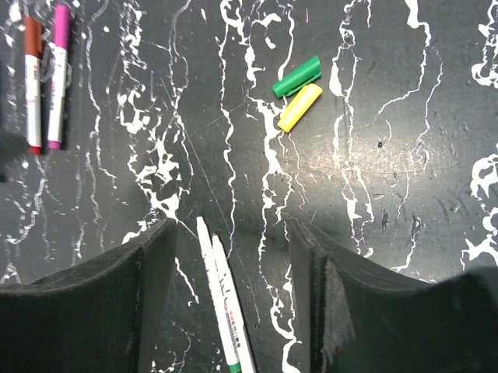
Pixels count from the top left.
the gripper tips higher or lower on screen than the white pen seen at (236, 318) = Higher.
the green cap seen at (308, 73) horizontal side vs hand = Right.
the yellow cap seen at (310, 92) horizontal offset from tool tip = Right by 2 inches.
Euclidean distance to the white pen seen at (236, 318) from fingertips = 5 inches.
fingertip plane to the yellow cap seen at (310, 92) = 5 inches.
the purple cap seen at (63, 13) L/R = Left.
